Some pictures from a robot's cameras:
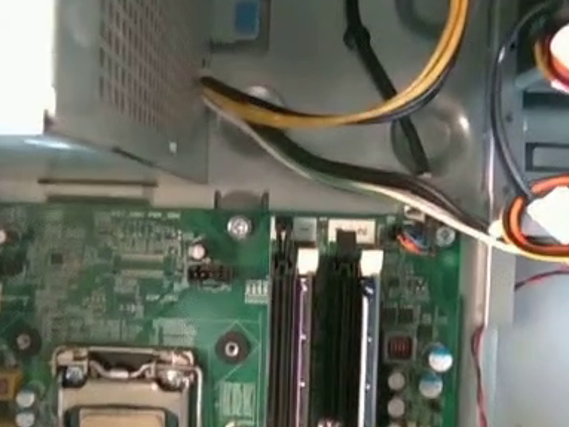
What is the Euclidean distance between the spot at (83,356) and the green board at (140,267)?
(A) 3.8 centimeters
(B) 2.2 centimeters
A

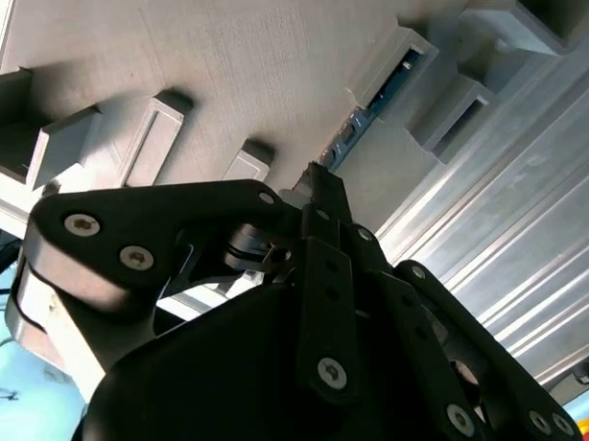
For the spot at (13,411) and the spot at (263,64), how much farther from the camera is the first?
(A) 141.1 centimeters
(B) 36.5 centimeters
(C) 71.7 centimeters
A

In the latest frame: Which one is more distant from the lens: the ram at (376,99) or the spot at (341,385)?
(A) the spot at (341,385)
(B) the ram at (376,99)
B

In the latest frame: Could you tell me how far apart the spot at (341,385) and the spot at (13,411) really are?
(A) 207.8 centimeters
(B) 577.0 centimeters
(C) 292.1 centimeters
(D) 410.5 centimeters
A

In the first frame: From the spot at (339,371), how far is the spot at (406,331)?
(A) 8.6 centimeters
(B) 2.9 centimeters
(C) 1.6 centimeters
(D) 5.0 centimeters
B

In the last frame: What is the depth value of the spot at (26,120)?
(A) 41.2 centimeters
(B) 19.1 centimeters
B

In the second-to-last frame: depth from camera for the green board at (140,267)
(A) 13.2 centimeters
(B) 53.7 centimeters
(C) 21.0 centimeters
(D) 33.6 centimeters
C

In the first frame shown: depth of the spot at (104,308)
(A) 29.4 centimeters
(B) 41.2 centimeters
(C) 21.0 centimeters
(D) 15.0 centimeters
C

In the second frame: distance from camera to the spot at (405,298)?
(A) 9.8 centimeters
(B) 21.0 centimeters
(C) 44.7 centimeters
A

